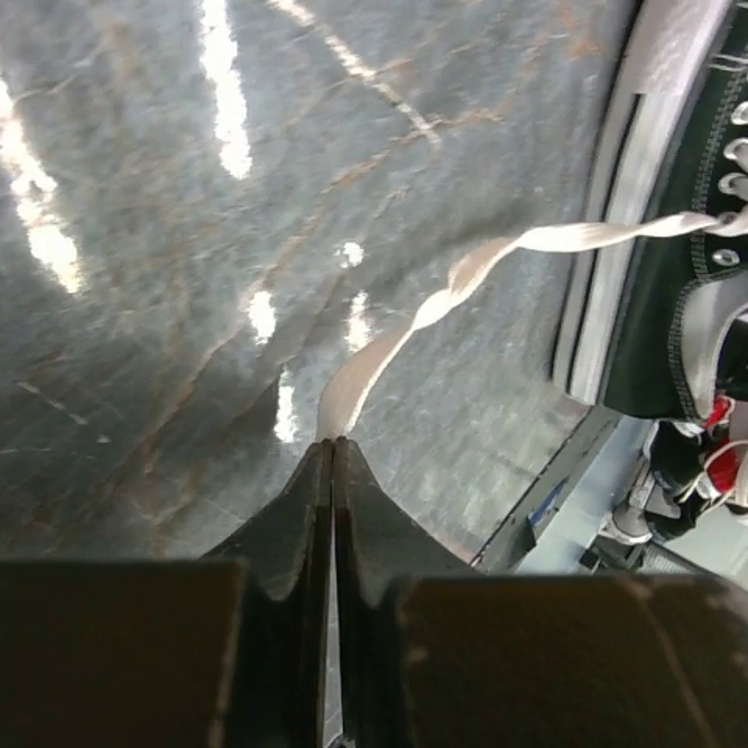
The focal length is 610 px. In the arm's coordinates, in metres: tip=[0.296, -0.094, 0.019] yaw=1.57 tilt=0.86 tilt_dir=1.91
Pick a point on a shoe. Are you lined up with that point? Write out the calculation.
Shoe: at (716, 102)
Where the gripper would land if it went straight down: (293, 427)
Error right in the image ≈ 0.185 m
Error up in the image ≈ 0.054 m
Image right, in the arm's axes = (cos(yaw), sin(yaw)) = (cos(1.57), sin(1.57)) = (0.001, 1.000)
Image up, in the arm's axes = (-sin(yaw), cos(yaw)) = (-1.000, 0.001)
Move = error right · image right + error up · image up = 0.185 · (0.001, 1.000) + 0.054 · (-1.000, 0.001) = (-0.054, 0.185) m
Target = tip + move = (0.296, -0.094) + (-0.054, 0.185) = (0.242, 0.091) m
Length of the move = √((-0.054)² + 0.185²) = 0.193 m
Lined up (within 0.02 m)? 0.193 ≥ 0.02, so no
